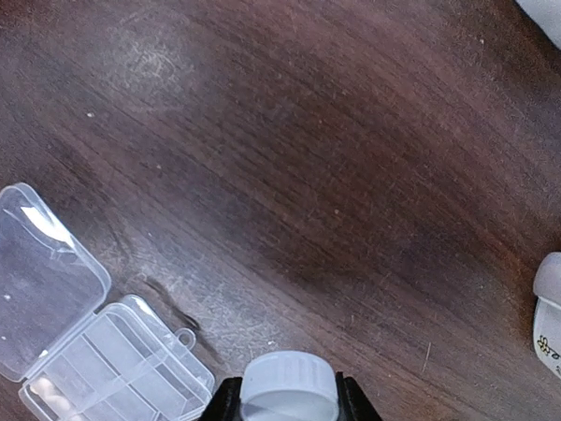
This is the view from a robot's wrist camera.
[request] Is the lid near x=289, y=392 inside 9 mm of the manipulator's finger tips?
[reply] No.
